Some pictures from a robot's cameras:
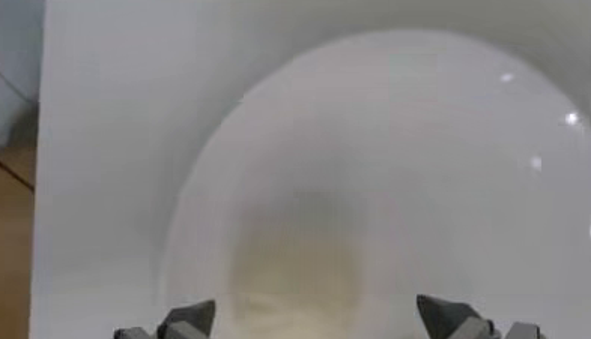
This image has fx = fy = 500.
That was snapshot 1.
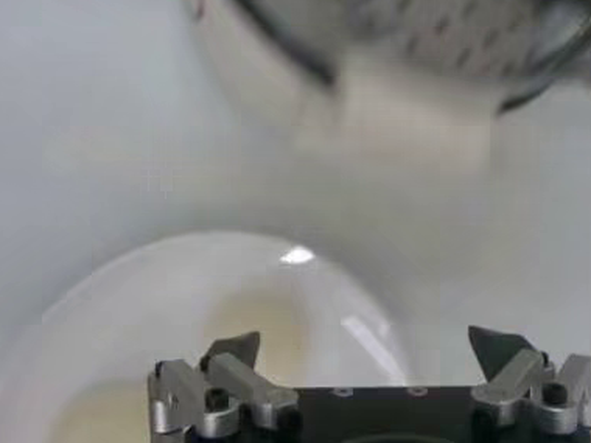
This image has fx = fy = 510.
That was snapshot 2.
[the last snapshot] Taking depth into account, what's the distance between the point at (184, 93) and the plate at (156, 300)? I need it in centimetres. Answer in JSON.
{"answer_cm": 15.9}
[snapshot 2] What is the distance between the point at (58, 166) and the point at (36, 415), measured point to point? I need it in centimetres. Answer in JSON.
{"answer_cm": 17.2}
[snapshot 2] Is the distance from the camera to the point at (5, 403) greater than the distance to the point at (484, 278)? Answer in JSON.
{"answer": false}
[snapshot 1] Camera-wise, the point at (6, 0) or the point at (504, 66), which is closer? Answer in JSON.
{"answer": "point at (504, 66)"}
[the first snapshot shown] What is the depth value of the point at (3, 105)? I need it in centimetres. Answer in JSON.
{"answer_cm": 79.6}
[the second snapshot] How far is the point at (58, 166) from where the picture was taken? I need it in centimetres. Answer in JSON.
{"answer_cm": 38.5}
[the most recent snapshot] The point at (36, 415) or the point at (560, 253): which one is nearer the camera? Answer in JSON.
{"answer": "point at (36, 415)"}
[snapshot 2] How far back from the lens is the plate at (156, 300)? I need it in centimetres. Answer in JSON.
{"answer_cm": 38.3}
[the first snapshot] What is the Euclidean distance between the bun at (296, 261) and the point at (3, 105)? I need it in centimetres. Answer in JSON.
{"answer_cm": 69.4}
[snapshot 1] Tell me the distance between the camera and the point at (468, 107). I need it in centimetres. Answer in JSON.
{"answer_cm": 32.2}
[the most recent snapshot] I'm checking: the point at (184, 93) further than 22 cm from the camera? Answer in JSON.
{"answer": true}
